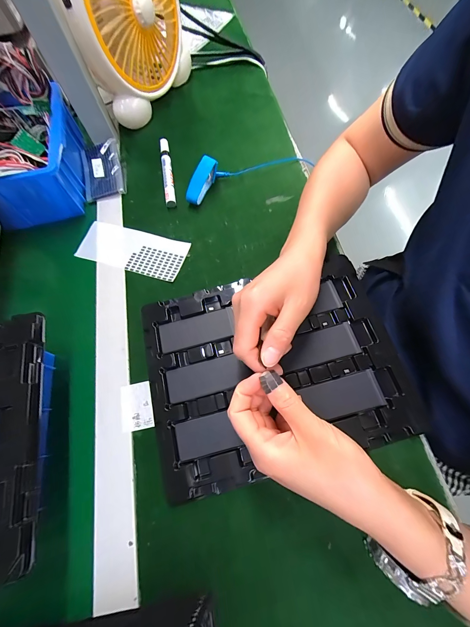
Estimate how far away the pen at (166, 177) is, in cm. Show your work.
Opposite edges: (164, 137), (171, 208)
Real size across the view: about 11.5 cm
Size in the image = sqrt((171 - 164)^2 + (208 - 137)^2) = 71 px
Focal length: about 260 px
Depth = focal length * real size / size in the image = 260 * 11.5 / 71 = 42.1 cm
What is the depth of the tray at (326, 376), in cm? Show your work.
Opposite edges: (153, 420), (396, 352)
Real size across the view: about 29.0 cm
Size in the image = sqrt((396 - 153)^2 + (420 - 352)^2) = 252 px
Depth = focal length * real size / size in the image = 260 * 29.0 / 252 = 29.9 cm
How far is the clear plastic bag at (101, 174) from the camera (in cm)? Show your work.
Opposite edges: (97, 145), (107, 197)
Real size across the view: about 8.8 cm
Size in the image = sqrt((107 - 97)^2 + (197 - 145)^2) = 53 px
Depth = focal length * real size / size in the image = 260 * 8.8 / 53 = 43.2 cm
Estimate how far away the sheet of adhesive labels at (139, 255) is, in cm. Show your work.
Opposite edges: (82, 239), (183, 264)
Real size across the view: about 14.9 cm
Size in the image = sqrt((183 - 82)^2 + (264 - 239)^2) = 104 px
Depth = focal length * real size / size in the image = 260 * 14.9 / 104 = 37.2 cm
